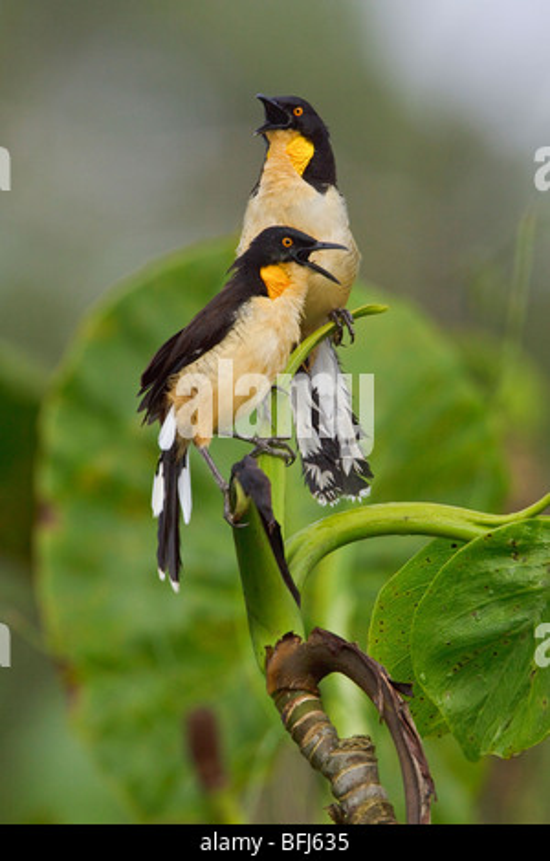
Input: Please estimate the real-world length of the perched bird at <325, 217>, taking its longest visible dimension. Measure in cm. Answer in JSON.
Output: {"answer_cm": 21.8}
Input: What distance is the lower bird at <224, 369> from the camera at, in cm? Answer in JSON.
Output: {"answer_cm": 86.4}
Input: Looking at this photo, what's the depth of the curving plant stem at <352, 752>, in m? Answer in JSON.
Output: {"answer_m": 0.797}
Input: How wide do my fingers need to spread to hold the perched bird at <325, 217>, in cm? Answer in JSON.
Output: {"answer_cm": 6.5}
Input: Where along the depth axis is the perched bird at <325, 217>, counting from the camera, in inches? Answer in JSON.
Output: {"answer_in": 36.3}
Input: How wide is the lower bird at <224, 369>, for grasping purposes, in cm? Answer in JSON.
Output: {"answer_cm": 5.7}
